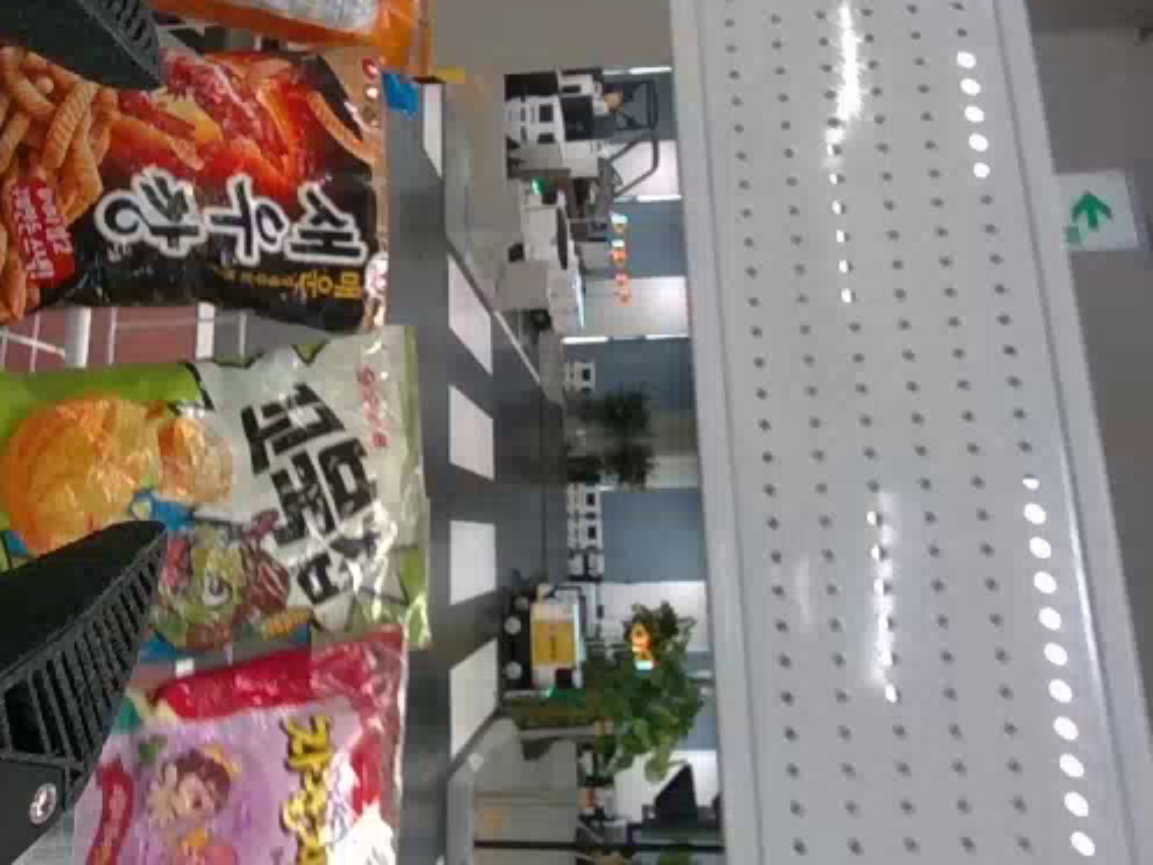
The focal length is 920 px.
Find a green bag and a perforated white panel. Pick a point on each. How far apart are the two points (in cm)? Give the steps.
Green bag: pixel (187, 473), depth ≈ 41.4 cm
Perforated white panel: pixel (884, 308), depth ≈ 46.2 cm
Difference in the image plane ≈ 34.3 cm
Depth difference = 46.2 − 41.4 = 4.8 cm
Straight-line distance = √(difference in the image plane² + depth difference²) = √(34.3² + 4.8²) = 34.6 cm
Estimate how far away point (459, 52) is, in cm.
246.8
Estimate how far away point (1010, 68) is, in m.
0.484
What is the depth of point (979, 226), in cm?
46.6
